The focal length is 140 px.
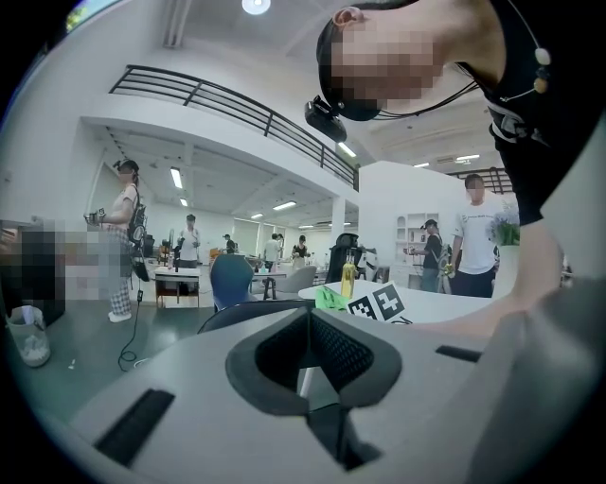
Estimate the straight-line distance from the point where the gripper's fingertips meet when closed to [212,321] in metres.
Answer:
0.305

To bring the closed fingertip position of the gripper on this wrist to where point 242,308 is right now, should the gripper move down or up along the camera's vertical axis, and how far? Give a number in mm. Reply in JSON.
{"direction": "down", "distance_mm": 117}

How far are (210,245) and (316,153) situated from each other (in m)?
5.486

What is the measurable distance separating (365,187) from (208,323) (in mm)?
4466

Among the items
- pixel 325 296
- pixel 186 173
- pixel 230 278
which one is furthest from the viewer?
pixel 186 173

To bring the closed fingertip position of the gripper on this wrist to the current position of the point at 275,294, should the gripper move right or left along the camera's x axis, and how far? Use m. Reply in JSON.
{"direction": "left", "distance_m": 0.297}

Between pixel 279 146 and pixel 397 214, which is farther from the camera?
pixel 397 214

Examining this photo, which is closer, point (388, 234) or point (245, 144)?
point (245, 144)

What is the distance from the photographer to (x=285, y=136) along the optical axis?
2.623 m

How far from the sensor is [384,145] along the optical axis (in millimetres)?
5261

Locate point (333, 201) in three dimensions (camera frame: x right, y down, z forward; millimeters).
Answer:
(735, -985, 3581)

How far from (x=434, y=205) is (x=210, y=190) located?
6.037m

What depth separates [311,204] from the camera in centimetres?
482.2

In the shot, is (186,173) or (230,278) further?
(186,173)

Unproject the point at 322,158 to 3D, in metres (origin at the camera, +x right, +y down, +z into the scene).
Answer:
(0.421, -2.016, 3.229)

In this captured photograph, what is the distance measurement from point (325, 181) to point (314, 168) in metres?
0.375

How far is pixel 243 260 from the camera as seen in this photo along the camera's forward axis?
4.767 feet

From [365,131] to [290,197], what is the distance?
4.012 m

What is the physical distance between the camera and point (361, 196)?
3952 mm

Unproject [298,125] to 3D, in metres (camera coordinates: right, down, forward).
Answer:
(-0.156, -2.724, 2.848)

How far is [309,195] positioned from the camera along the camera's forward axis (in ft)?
13.398

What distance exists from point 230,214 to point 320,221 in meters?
4.028

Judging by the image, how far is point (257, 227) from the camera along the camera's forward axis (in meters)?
6.516

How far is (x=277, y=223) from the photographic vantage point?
609.2cm

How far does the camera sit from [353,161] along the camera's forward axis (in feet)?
18.910

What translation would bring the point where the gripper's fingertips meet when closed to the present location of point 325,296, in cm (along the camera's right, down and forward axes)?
(4.6, 9.9, 25.7)

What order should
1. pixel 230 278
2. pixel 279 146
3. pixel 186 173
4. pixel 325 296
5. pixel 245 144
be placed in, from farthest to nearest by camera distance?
pixel 186 173, pixel 279 146, pixel 245 144, pixel 230 278, pixel 325 296
